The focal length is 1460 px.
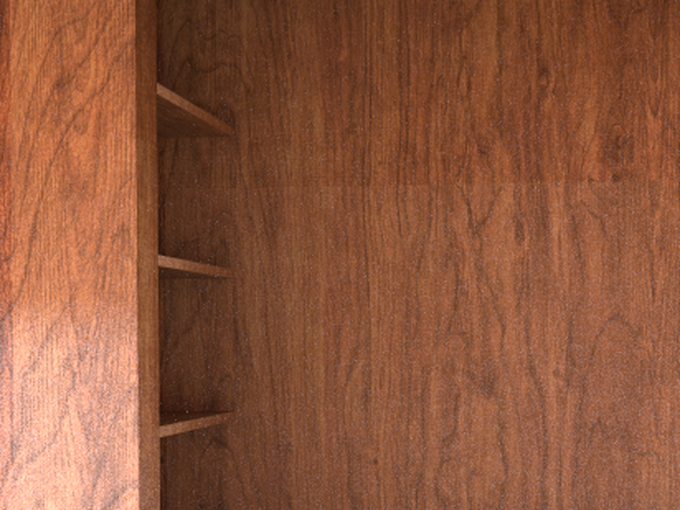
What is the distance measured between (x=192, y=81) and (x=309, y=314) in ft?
2.30

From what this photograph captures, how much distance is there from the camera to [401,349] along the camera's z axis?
385 centimetres

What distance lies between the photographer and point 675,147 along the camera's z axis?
148 inches

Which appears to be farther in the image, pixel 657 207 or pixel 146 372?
pixel 657 207

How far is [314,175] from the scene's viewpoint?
391 centimetres

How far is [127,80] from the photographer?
3130mm

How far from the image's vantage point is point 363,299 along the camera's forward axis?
12.7 ft

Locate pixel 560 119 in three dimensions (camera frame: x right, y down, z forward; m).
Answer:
(0.57, -0.35, 3.81)

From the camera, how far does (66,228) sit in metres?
3.14

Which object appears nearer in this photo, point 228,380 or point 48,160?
point 48,160

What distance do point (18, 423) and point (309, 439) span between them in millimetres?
965

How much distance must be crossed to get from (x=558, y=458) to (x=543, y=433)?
0.25 ft

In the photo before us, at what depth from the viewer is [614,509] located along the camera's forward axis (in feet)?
12.2

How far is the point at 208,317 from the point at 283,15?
0.83 m

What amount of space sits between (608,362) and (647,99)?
0.69 meters

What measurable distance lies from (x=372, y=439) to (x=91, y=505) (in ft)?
3.18

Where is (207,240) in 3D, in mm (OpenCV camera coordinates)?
(-354, -38, 3951)

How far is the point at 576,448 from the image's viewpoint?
375 centimetres

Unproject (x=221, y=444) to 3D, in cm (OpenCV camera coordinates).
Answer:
(-32, 51, 391)

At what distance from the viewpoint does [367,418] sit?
12.6ft
